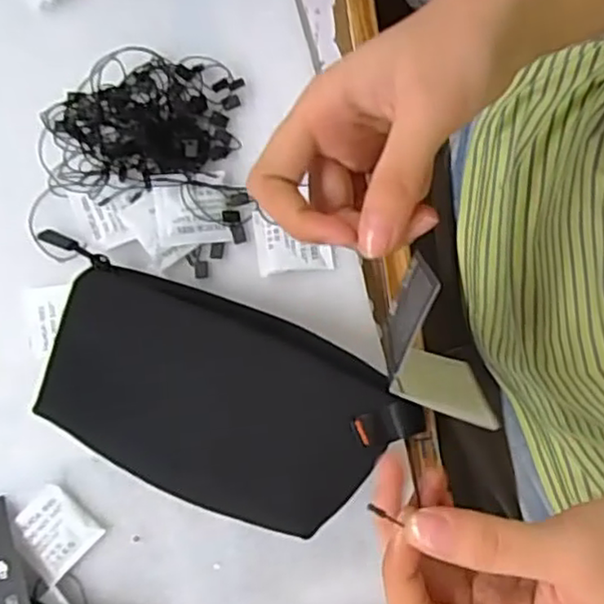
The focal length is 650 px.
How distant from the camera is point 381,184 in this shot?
9.37 inches

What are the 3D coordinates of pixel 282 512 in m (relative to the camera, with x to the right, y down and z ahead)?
(-0.006, 0.101, 0.321)

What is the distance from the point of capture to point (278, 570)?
38.5 cm

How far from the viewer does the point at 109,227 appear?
16.00 inches

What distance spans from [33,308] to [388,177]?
0.254 meters

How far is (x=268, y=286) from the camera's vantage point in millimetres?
395

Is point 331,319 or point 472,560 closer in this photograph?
point 472,560

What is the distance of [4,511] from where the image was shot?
1.331 ft

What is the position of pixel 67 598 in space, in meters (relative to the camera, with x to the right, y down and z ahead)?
(-0.121, 0.160, 0.389)

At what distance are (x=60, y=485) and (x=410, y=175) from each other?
27.9 centimetres

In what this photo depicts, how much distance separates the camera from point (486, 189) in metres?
0.422

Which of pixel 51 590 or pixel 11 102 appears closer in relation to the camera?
pixel 51 590

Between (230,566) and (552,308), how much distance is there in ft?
0.765

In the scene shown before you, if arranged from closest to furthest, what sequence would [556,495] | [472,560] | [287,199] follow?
[472,560] → [287,199] → [556,495]

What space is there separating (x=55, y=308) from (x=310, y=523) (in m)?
0.196

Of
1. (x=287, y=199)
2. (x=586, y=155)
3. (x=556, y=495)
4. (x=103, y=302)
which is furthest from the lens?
(x=556, y=495)

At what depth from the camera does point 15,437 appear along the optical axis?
1.348ft

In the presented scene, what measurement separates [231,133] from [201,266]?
8.2cm

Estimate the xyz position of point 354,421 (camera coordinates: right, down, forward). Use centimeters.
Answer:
(2.7, 5.6, 30.6)

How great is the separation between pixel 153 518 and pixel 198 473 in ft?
0.232

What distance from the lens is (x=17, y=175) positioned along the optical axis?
1.395 ft

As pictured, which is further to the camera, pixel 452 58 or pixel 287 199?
pixel 287 199

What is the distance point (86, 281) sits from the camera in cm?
38.9
